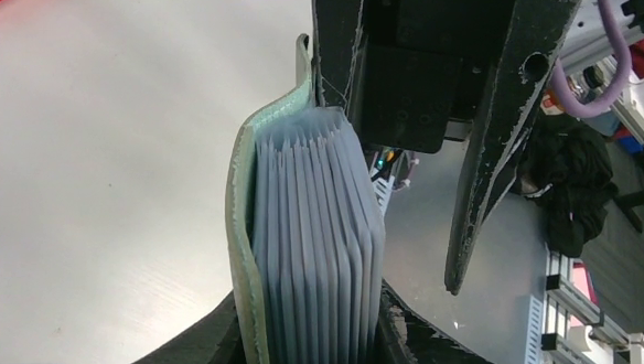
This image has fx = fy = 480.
Looking through the camera, the point at (557,6) is about 15.6 centimetres away.
The real-world distance between the point at (421,6) and the point at (373,276) is approximately 12.9 centimetres.
The vector from the point at (73,81) to the point at (494,332) has a length of 64.4 centimetres.
From the lens, the point at (337,182) is about 9.5 centimetres away.
A string stretched from the point at (639,132) to the point at (557,6) would measure 147.6 centimetres.
